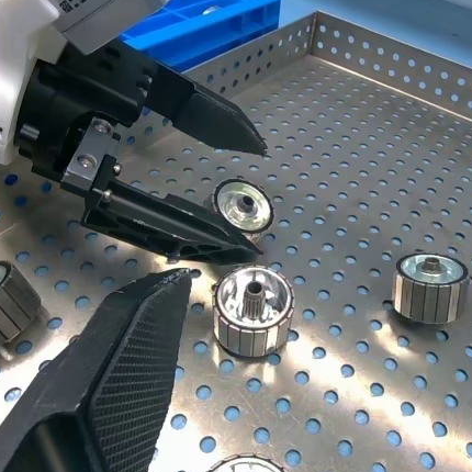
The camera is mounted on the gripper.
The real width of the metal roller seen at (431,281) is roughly 3.5 cm.
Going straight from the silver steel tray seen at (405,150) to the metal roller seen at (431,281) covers 15.6 cm.
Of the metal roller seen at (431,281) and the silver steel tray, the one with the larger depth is the silver steel tray.
